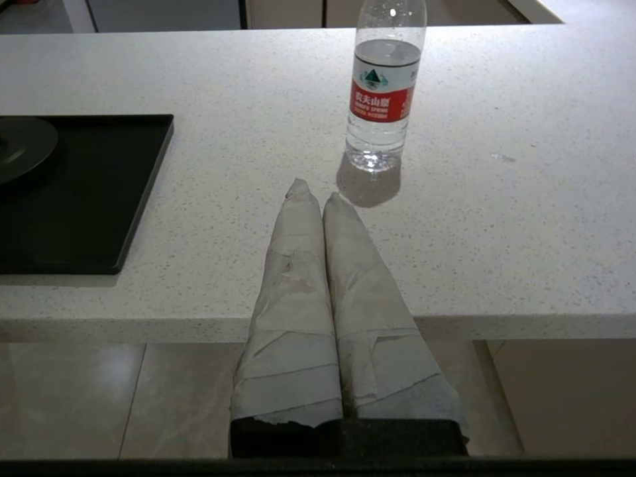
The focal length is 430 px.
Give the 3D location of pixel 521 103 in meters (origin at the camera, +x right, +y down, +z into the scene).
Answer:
(0.263, -0.176, 0.572)

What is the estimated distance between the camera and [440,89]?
0.59 m

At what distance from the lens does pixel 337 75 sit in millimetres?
619

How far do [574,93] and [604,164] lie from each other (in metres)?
0.16

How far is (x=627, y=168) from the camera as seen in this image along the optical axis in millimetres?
480

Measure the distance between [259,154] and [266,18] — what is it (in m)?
1.60

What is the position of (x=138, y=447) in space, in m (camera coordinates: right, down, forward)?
(-0.449, 0.522, 1.010)

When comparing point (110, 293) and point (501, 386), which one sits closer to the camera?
point (110, 293)

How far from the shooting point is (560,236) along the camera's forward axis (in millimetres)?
407

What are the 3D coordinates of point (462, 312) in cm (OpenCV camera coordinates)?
(11.4, 5.9, 34.6)

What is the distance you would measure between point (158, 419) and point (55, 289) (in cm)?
85.2

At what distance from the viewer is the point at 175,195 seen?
430 millimetres

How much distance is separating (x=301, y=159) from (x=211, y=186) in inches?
4.12

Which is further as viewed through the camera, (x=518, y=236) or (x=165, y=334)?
(x=518, y=236)

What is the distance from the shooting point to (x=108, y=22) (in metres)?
1.68

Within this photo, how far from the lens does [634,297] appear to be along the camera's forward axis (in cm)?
36.4

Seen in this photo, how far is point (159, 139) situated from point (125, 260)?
0.19 m

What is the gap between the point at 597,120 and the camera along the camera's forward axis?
548 mm

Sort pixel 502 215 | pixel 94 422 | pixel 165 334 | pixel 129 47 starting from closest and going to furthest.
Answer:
pixel 165 334, pixel 502 215, pixel 129 47, pixel 94 422

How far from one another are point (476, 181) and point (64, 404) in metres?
1.15

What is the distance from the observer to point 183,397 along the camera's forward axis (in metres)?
1.09

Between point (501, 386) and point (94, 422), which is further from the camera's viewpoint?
point (501, 386)

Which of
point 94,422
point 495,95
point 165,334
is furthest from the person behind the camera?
point 94,422
